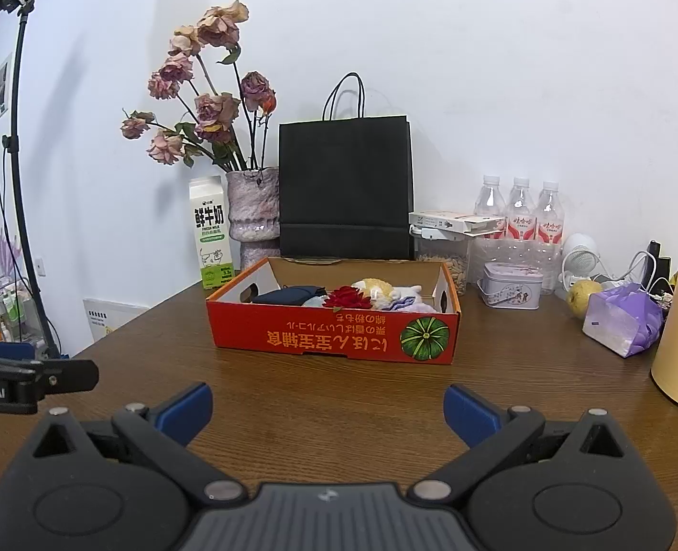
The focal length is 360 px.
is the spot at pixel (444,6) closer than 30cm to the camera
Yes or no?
no
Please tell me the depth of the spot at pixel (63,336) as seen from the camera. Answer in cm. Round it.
approximately 132cm
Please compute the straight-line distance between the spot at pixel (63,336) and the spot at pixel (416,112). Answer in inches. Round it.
approximately 69in
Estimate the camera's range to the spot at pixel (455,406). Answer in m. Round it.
approximately 0.12m
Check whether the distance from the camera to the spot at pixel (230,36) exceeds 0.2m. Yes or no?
yes
